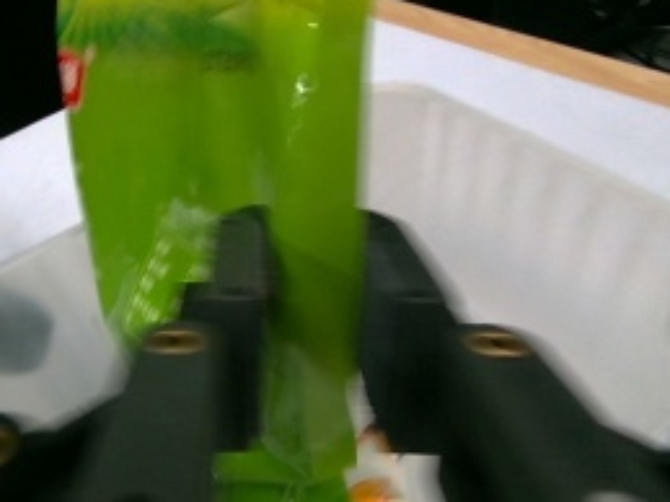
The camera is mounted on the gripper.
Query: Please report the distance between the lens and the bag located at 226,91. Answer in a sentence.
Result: Seen from the camera, the bag located at 226,91 lies at a depth of 10.1 centimetres.
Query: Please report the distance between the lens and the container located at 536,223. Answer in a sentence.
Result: Seen from the camera, the container located at 536,223 lies at a depth of 20.7 centimetres.
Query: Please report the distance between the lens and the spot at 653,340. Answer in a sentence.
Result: Seen from the camera, the spot at 653,340 lies at a depth of 18.8 centimetres.
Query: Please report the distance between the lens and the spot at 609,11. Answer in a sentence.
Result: Seen from the camera, the spot at 609,11 lies at a depth of 159.4 centimetres.
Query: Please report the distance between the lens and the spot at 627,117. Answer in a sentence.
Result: Seen from the camera, the spot at 627,117 lies at a depth of 35.6 centimetres.
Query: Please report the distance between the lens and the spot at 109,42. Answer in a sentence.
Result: Seen from the camera, the spot at 109,42 lies at a depth of 11.8 centimetres.
